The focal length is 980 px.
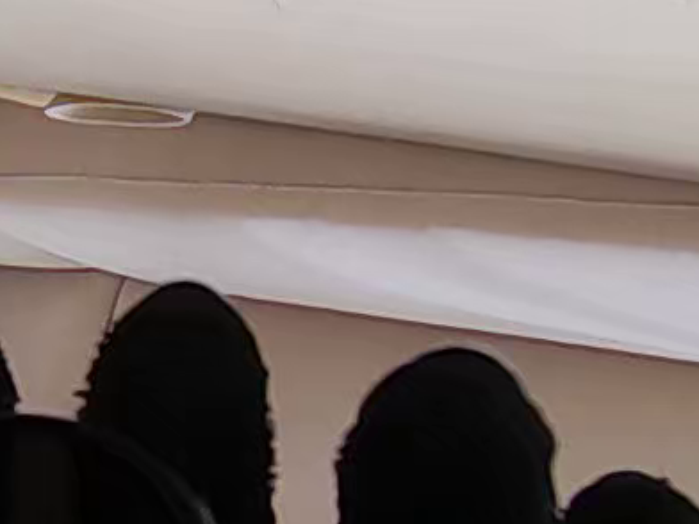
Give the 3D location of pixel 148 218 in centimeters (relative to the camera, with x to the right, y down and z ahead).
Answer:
(-11.7, -2.5, 56.5)

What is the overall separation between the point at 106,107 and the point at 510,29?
1.140 feet

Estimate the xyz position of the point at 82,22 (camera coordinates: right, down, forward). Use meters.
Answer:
(-0.144, -0.127, 0.534)

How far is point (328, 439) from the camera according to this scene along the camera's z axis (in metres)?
0.469

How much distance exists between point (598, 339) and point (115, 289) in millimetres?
276

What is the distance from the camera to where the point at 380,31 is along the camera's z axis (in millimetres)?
425

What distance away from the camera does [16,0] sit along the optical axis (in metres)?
0.540

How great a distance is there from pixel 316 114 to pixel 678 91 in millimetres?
203

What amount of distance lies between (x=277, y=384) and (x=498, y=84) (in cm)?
17.4

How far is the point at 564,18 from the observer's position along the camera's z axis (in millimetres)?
369

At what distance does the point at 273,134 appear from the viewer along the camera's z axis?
0.573 m

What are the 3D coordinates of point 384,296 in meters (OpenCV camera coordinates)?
(0.015, 0.018, 0.481)

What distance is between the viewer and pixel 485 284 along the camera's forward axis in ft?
1.517

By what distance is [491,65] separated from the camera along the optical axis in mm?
419

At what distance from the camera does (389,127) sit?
521 mm

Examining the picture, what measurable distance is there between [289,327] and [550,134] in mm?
154

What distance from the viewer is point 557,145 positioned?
1.541 ft

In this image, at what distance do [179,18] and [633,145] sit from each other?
0.214m
